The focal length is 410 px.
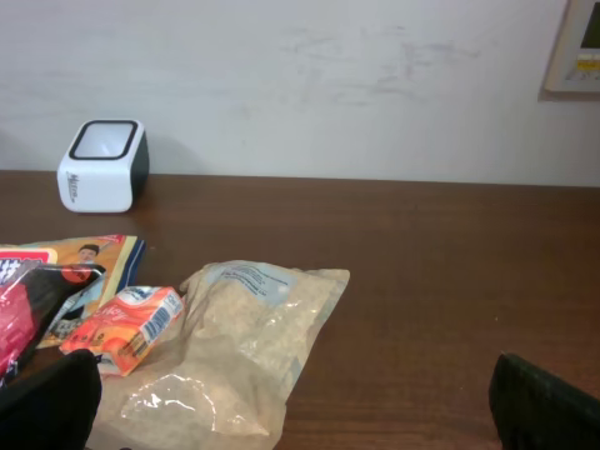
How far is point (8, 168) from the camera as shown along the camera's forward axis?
633mm

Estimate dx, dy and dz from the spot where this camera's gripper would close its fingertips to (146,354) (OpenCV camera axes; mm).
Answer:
(-103, 54, 181)

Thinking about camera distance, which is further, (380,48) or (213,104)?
(213,104)

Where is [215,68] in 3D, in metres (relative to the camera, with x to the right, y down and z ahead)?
(-0.116, -0.215, 0.553)

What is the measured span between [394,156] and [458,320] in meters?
0.319

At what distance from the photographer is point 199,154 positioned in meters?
0.618

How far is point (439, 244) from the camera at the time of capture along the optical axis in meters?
0.471

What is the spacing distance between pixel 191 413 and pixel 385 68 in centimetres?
48.5

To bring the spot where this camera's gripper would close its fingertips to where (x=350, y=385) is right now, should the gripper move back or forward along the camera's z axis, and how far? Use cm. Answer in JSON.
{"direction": "forward", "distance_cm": 20.1}

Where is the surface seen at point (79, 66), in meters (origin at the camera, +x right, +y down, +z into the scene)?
(-0.306, -0.220, 0.555)

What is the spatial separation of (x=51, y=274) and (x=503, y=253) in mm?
452

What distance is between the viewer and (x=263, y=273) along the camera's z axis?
35.0cm

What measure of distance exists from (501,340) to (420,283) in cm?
9.1

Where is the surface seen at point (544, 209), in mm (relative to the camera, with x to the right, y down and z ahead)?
(335, -21, 558)

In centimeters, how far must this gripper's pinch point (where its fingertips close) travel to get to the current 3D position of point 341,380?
22.1

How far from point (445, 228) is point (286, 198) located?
212mm

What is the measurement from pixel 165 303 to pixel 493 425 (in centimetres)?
24.6

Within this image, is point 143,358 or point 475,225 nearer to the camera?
point 143,358

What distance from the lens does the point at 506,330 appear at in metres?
0.350

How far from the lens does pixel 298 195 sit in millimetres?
575

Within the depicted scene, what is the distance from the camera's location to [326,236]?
0.477m

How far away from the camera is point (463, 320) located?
35.9 cm

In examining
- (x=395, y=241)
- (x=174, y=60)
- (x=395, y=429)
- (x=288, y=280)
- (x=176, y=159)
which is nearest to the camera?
(x=395, y=429)

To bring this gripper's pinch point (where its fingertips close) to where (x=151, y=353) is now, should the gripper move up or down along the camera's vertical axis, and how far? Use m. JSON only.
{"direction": "down", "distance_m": 0.054}

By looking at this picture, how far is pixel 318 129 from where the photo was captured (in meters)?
0.596

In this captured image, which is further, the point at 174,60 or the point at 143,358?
the point at 174,60

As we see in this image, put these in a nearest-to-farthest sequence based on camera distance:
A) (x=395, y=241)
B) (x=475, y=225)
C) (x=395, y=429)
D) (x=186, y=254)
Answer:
(x=395, y=429) < (x=186, y=254) < (x=395, y=241) < (x=475, y=225)
